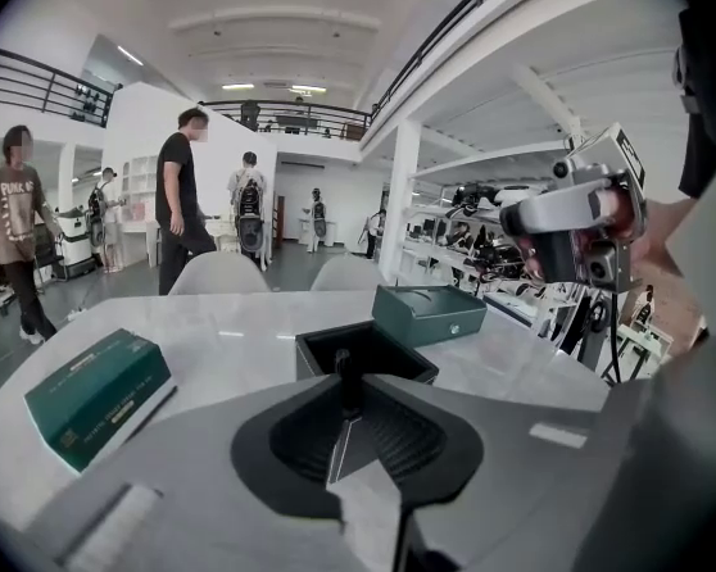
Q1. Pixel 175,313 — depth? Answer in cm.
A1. 33.9 cm.

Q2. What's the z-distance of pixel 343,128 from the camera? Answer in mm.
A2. 4054 mm.

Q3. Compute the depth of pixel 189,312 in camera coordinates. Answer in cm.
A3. 35.8 cm.

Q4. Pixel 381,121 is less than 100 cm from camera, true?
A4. No.

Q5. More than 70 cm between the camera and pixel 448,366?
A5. No.

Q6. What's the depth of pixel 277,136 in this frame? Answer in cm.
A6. 355.1 cm.

